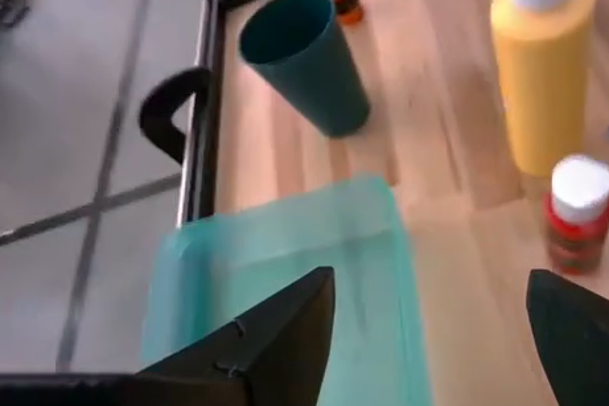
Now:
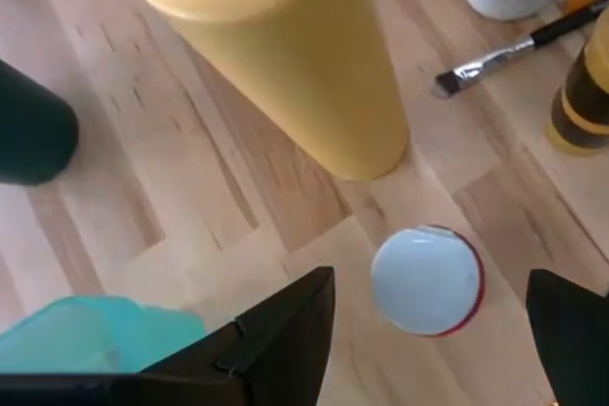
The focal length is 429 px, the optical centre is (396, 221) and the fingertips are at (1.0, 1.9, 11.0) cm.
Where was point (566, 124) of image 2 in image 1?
out of view
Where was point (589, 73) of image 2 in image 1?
out of view
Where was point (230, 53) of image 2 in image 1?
[515, 61]
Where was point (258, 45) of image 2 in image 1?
[530, 60]
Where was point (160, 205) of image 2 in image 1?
[404, 165]
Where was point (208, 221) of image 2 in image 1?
[429, 181]
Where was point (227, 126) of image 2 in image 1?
[459, 130]
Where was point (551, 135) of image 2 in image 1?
out of view
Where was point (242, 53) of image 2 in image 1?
[520, 63]
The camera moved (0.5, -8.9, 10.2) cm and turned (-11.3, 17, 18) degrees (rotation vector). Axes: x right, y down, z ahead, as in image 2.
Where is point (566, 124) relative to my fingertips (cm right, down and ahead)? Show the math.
Same point in image 1: out of view, so can't triangulate
Estimated depth ≈ 18.1 cm
Right of the camera = (x − centre x) × depth / focal length = (566 − 396) × 18.1 / 429 = 7.2 cm
Down from the camera = (y − centre y) × depth / focal length = (124 − 221) × 18.1 / 429 = -4.1 cm
Offset = (right, down, depth) − fingertips = (7.2, -4.1, 18.1) − (1.0, 1.9, 11.0) = (6.2, -6.0, 7.1) cm
Between the fingers? no
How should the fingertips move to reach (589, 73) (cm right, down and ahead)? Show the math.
Same point in image 1: out of view, so can't triangulate
Estimated depth ≈ 14.5 cm
Right of the camera = (x − centre x) × depth / focal length = (589 − 396) × 14.5 / 429 = 6.5 cm
Down from the camera = (y − centre y) × depth / focal length = (73 − 221) × 14.5 / 429 = -5.0 cm
Offset = (right, down, depth) − fingertips = (6.5, -5.0, 14.5) − (1.0, 1.9, 11.0) = (5.5, -6.9, 3.5) cm
Between the fingers? no
